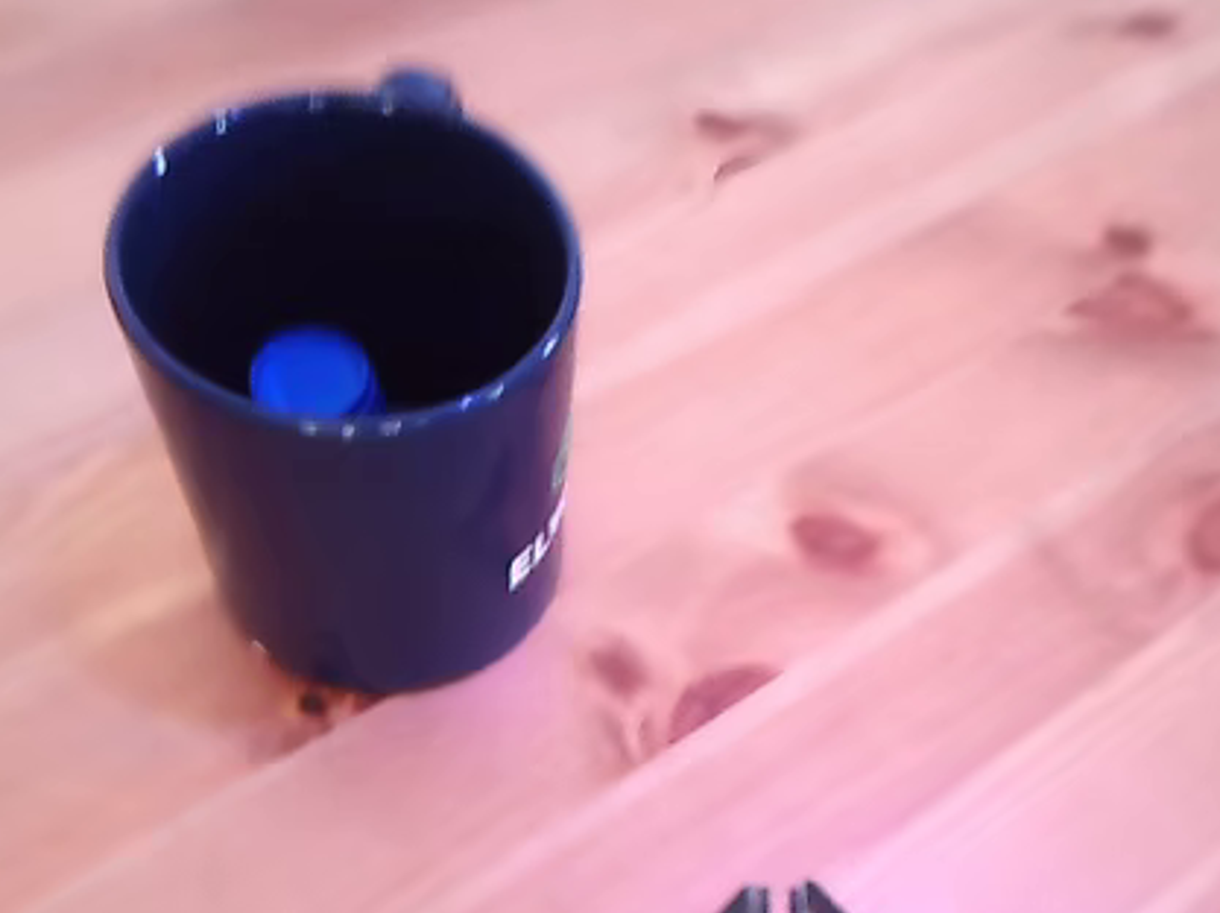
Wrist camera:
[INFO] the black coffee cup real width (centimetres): 7.7
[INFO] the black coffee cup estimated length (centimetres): 12.1
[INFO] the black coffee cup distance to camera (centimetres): 28.3
